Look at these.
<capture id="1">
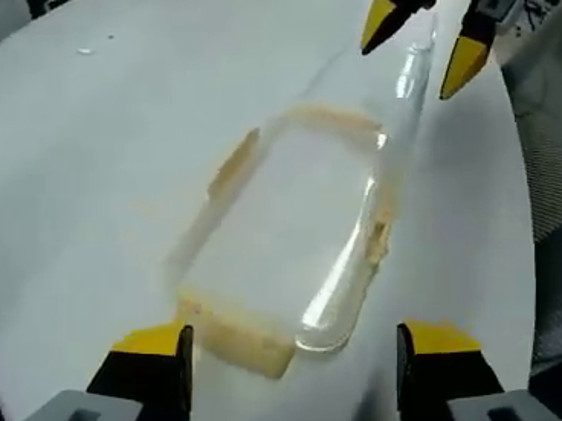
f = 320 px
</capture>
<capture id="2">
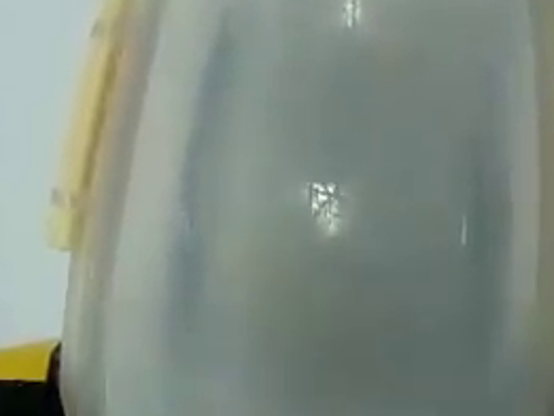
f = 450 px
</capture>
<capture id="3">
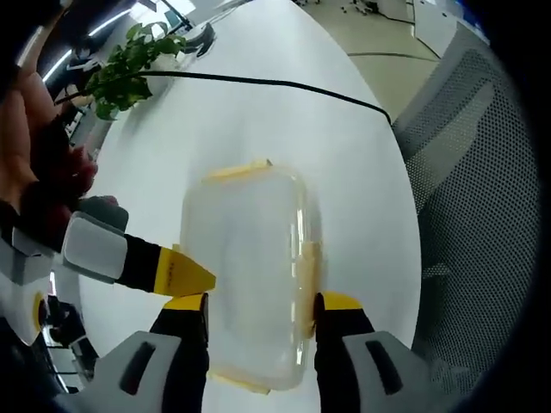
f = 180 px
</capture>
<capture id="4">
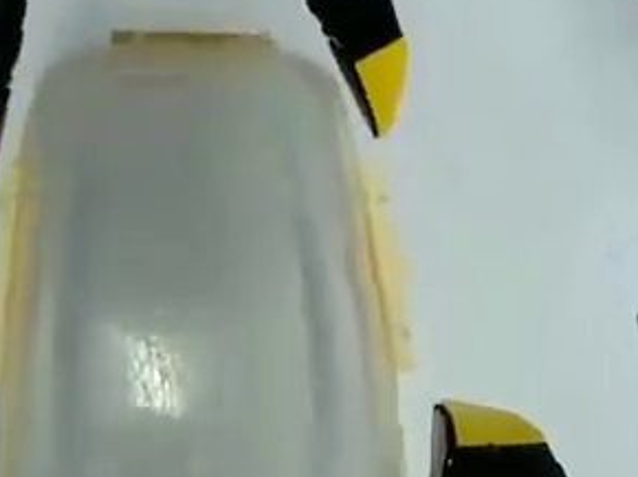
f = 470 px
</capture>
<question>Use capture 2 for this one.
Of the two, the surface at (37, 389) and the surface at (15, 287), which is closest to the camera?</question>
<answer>the surface at (37, 389)</answer>
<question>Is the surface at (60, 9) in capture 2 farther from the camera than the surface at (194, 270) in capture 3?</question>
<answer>yep</answer>
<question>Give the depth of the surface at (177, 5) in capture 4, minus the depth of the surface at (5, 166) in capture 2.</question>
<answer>7.6 cm</answer>
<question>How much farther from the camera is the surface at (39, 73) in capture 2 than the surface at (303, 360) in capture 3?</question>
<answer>3.8 cm</answer>
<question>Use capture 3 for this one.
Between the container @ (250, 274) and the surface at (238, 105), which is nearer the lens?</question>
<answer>the container @ (250, 274)</answer>
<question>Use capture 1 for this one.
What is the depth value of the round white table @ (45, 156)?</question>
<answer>25.1 cm</answer>
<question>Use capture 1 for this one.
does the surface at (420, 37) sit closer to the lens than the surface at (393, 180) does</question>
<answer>nope</answer>
